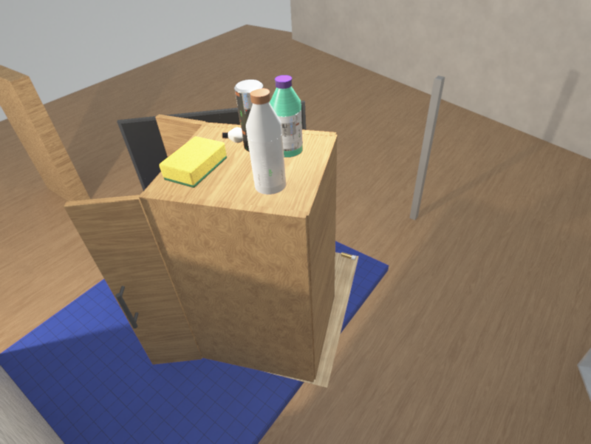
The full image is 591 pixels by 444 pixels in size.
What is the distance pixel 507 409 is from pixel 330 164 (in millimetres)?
1600

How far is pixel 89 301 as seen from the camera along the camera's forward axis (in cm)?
125.7

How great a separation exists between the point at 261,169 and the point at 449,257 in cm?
208.4

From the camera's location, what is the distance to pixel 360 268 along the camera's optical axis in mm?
1297

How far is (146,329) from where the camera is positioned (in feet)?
3.193

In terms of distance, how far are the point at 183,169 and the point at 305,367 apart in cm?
56.7

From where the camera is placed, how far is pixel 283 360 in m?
0.984

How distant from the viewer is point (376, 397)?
1.841 metres

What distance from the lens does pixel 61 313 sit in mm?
1228

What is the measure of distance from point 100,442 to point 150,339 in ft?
0.825

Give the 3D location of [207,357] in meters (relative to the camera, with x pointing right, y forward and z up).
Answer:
(-0.237, 1.078, -0.367)

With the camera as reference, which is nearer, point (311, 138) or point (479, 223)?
point (311, 138)

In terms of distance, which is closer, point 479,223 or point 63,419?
point 63,419

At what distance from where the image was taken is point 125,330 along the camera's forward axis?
1168 mm

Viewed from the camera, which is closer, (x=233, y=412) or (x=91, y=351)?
(x=233, y=412)

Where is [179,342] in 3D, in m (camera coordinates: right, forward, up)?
(-0.296, 1.022, -0.310)

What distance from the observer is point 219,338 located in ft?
3.256

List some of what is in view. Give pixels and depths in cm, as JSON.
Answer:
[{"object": "sponge", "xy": [193, 161], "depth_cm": 73.7}, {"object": "bulb", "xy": [233, 135], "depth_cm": 82.8}, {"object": "bottle", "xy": [288, 115], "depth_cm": 73.7}]
